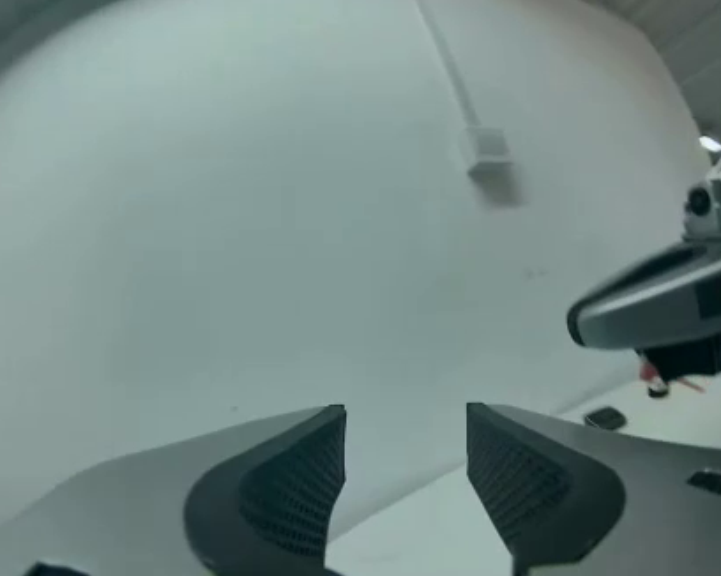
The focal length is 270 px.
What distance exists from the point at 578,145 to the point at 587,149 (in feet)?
0.124

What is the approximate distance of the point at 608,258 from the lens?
0.483 metres

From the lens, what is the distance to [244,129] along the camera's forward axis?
429mm

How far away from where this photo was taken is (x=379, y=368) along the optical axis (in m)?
0.418

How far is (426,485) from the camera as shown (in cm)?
39.8

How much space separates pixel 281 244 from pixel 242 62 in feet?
1.362

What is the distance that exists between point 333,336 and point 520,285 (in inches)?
14.09

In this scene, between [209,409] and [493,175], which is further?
[493,175]

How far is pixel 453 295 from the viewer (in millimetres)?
438

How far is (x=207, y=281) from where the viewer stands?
40.4 cm

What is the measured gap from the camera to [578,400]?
1.445 feet

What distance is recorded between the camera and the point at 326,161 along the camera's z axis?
436mm

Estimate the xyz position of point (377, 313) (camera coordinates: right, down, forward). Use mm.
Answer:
(26, 41, 424)

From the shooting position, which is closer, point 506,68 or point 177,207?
point 177,207

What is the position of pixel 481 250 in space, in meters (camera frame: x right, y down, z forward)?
(0.220, -0.069, 0.449)

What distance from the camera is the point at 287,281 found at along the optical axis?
0.416 metres

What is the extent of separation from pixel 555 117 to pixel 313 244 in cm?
69.5

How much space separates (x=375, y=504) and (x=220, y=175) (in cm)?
61.6

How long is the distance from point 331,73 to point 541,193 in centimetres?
51.6

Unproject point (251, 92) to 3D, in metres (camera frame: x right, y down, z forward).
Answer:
(-0.223, -0.369, 0.437)

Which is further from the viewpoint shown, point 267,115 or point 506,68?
point 506,68
